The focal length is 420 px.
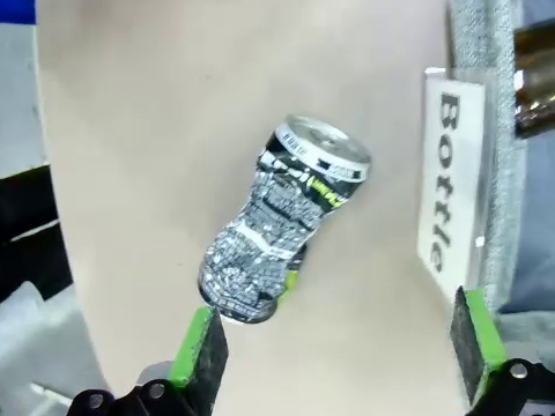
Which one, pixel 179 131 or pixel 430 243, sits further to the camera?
pixel 179 131

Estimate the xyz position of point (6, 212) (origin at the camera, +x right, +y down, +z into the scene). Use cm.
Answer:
(-54.6, 1.1, 72.4)

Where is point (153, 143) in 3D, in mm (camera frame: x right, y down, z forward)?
(-92, -47, 299)

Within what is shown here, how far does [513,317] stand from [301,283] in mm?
150

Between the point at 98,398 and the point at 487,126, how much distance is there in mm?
169

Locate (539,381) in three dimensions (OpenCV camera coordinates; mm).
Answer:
(66, 44, 85)

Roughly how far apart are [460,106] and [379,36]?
0.260 ft

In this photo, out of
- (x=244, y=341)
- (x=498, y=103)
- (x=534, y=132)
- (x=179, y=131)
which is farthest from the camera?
(x=244, y=341)

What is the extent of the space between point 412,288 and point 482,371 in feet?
0.59

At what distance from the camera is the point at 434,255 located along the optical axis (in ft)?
0.73

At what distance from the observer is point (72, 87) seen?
0.31 m

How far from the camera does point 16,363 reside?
225.5 cm

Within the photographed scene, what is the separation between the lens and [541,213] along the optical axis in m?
0.22

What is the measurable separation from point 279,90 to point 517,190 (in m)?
0.16

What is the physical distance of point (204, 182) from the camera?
0.29 metres

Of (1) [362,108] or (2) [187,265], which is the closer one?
(1) [362,108]

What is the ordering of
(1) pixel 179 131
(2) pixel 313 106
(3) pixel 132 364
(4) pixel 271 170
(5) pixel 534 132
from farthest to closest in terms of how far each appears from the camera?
1. (3) pixel 132 364
2. (1) pixel 179 131
3. (2) pixel 313 106
4. (4) pixel 271 170
5. (5) pixel 534 132

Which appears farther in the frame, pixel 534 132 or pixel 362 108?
pixel 362 108

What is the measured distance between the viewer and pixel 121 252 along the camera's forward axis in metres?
0.34

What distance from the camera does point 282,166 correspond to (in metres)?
0.22

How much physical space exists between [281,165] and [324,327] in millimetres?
141

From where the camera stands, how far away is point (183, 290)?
331 mm

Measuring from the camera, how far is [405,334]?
0.925 ft
